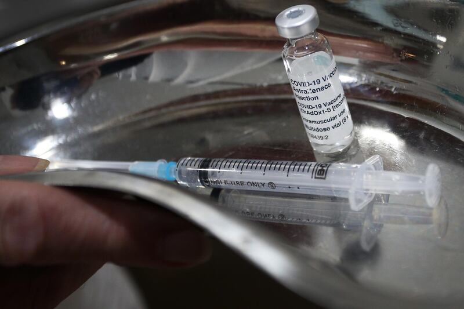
[INFO] the silver vial cap at <297, 21> breadth (cm): 1.4
[INFO] the vaccine vial at <315, 80> size along longest axis (cm): 5.3
[INFO] longest extent of the syringe barrel at <268, 175> (cm): 6.3
[INFO] the vaccine vial at <315, 80> width across (cm): 1.7
[INFO] the syringe barrel at <268, 175> breadth (cm): 1.0
[INFO] the syringe at <282, 175> size along longest axis (cm): 13.6
